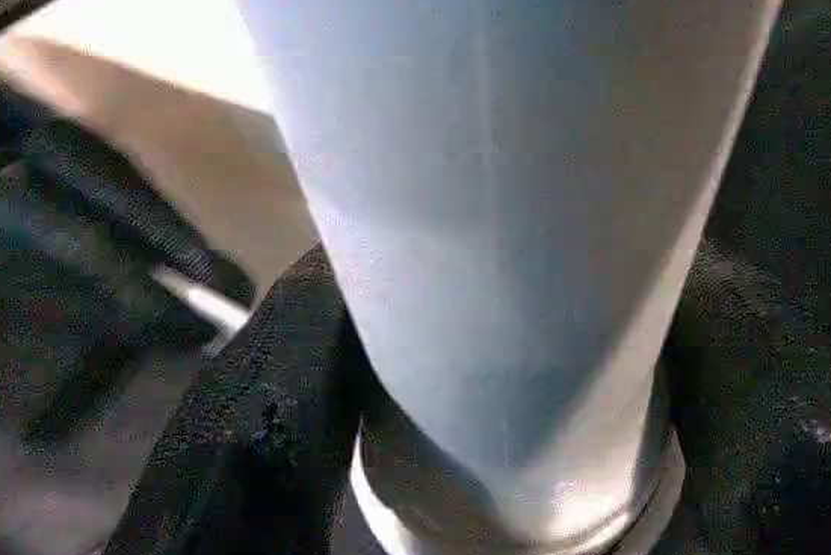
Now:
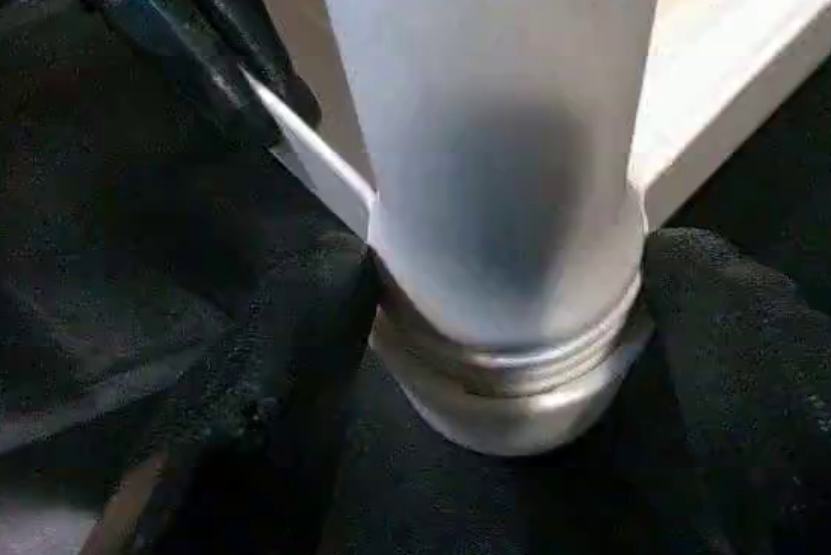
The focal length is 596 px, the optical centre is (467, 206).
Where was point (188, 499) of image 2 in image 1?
on the gripper
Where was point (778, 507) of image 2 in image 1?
on the gripper
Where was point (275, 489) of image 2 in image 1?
on the gripper
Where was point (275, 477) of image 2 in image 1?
on the gripper
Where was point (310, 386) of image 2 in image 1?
on the gripper
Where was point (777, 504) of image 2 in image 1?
on the gripper
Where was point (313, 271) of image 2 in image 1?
on the gripper
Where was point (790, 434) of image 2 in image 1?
on the gripper
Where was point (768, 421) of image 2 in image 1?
on the gripper
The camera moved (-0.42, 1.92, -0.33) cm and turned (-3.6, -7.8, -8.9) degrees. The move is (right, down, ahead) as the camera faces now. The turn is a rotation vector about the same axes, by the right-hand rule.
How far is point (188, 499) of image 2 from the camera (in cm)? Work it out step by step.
In image 1: it moves with the camera, so can't triangulate
Estimated depth: about 5.8 cm
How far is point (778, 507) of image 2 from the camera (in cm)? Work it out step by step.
In image 1: it moves with the camera, so can't triangulate
Estimated depth: about 6.4 cm
